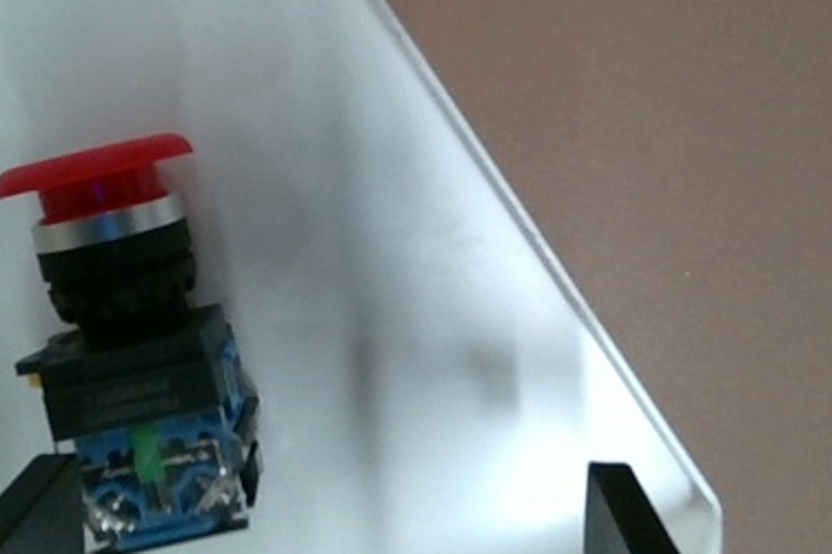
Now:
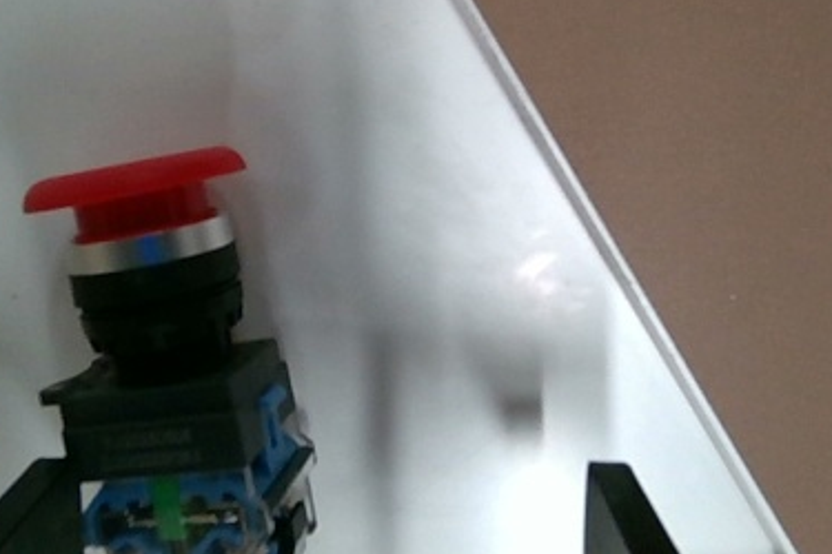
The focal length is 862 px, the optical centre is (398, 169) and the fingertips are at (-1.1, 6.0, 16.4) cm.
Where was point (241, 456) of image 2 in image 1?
[214, 397]
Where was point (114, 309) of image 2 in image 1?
[79, 281]
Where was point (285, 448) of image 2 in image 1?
[239, 396]
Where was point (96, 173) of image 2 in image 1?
[56, 161]
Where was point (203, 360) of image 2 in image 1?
[165, 321]
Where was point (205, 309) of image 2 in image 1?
[162, 277]
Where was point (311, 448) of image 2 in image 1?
[257, 399]
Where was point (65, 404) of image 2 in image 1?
[42, 371]
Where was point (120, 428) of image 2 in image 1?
[99, 387]
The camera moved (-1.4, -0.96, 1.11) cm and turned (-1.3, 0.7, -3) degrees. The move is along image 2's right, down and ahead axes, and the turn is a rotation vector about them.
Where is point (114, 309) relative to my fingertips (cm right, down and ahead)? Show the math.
Match in image 1: (79, 281)
Lens distortion: small
Corrected for the turn = (79, 281) rotated by (1.3, -0.7, 3) degrees = (63, 245)
Shift in y = 245 - 309 = -64 px
Pixels from centre = 245 - 169 = 76 px
Depth = (focal length × move down - pixels from centre × move ahead) / shift = (862 × (-0.96) - 76 × 1.11) / (-64) = (-827.52 - 84.36) / (-64) = -911.88 / (-64) = 14.2 cm
Right of the camera = (x - centre x) × depth / focal length = (114 - 398) × 14.2 / 862 = -4.7 cm
Down from the camera = (y - centre y) × depth / focal length = (309 - 169) × 14.2 / 862 = 2.3 cm
From the fingertips = (right, down, depth) - fingertips = (-4.7, 2.3, 14.2) - (-1.1, 6.0, 16.4) = (-3.6, -3.7, -2.2) cm
Would the fingertips close on that exact spot? no
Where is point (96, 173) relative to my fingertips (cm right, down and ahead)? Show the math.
Match in image 1: (56, 161)
Lens distortion: small
Corrected for the turn = (56, 161) rotated by (1.3, -0.7, 3) degrees = (45, 123)
Shift in x = 45 - 96 = -51 px
Pixels from centre = 45 - 398 = -353 px
Depth = (focal length × move right - pixels from centre × move ahead) / shift = (862 × (-1.4) - (-353) × 1.11) / (-51) = (-1206.8 - (-391.83)) / (-51) = -814.97 / (-51) = 16.0 cm
Right of the camera = (x - centre x) × depth / focal length = (96 - 398) × 16.0 / 862 = -5.6 cm
Down from the camera = (y - centre y) × depth / focal length = (173 - 169) × 16.0 / 862 = 0.1 cm
From the fingertips = (right, down, depth) - fingertips = (-5.6, 0.1, 16.0) - (-1.1, 6.0, 16.4) = (-4.5, -5.9, -0.4) cm
Would the fingertips close on that exact spot? no
